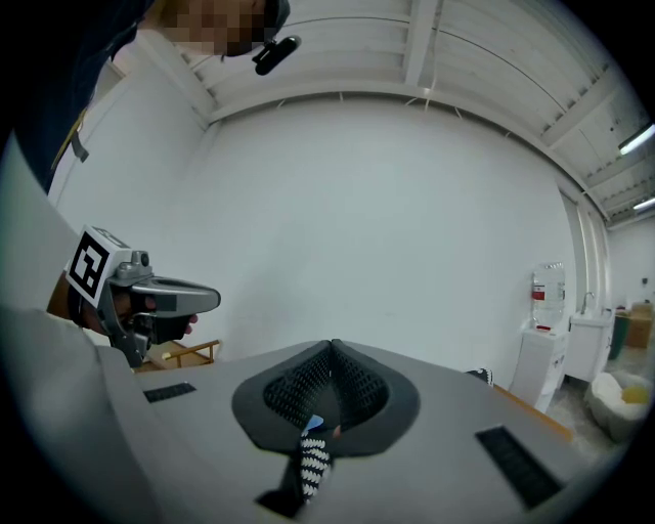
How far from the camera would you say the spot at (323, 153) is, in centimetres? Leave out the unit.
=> 91.2
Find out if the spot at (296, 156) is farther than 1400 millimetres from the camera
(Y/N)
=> N
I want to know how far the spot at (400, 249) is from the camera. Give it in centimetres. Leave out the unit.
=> 76.8
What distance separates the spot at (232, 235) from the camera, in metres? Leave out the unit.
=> 0.935
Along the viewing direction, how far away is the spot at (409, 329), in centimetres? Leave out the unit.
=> 71.0
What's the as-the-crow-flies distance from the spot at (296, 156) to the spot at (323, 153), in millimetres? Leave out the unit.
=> 194
